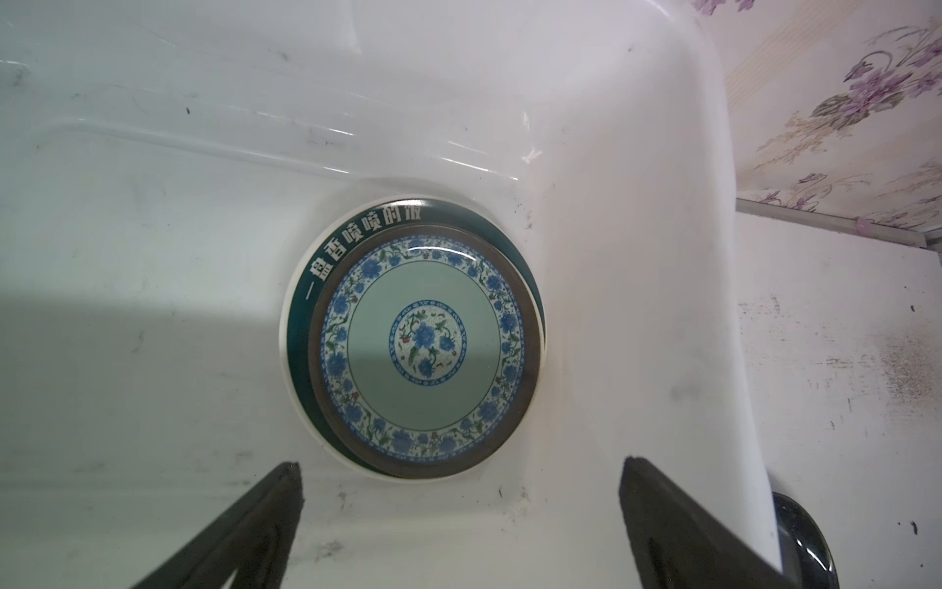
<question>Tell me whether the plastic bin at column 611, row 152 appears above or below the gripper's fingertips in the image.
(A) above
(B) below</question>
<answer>A</answer>
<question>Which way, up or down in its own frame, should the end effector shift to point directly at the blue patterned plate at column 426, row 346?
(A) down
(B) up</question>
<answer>A</answer>
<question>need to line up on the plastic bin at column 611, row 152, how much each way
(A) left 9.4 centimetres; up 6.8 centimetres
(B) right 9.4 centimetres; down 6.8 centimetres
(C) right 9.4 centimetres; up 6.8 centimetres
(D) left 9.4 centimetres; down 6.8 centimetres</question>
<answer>C</answer>
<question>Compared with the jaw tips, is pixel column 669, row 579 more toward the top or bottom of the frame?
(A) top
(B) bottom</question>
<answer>B</answer>
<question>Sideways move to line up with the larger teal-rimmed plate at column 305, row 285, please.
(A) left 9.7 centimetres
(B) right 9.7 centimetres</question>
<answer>A</answer>
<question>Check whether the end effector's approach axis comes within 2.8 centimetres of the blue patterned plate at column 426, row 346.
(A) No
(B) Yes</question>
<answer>A</answer>
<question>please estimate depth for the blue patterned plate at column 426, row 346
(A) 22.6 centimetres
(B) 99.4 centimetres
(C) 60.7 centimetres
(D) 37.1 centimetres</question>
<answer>A</answer>
